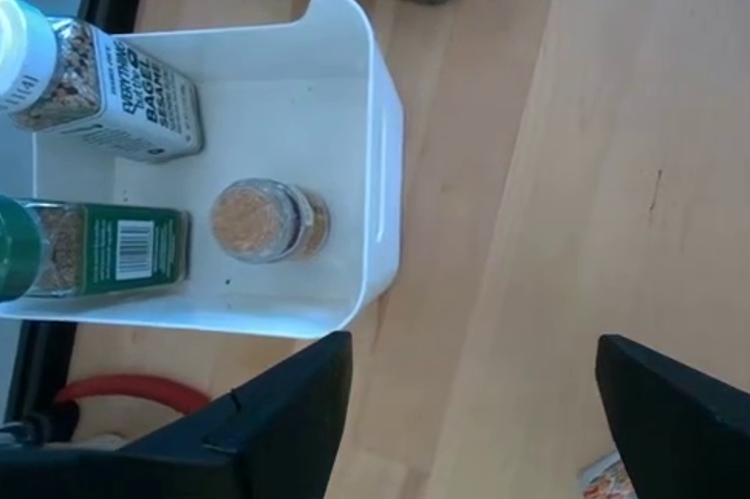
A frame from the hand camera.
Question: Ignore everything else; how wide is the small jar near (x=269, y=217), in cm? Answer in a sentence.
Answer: From the image, the width of the small jar near (x=269, y=217) is estimated at 4 centimetres.

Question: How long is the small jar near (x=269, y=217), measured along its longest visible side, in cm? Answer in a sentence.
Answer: Taking its longest dimension, the small jar near (x=269, y=217) measures about 6 centimetres.

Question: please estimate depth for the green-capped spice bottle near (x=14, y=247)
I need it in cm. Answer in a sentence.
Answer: The distance from the camera to the green-capped spice bottle near (x=14, y=247) is 19 centimetres.

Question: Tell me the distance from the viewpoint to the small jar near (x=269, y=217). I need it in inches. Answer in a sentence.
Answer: In this image, the depth of the small jar near (x=269, y=217) is roughly 9 inches.

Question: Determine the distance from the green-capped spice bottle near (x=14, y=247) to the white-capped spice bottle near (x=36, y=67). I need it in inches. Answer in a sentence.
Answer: The straight-line distance between the green-capped spice bottle near (x=14, y=247) and the white-capped spice bottle near (x=36, y=67) is 3 inches.

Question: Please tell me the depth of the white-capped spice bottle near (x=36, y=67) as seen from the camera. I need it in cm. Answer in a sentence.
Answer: The white-capped spice bottle near (x=36, y=67) has a depth from the camera of 19 centimetres.

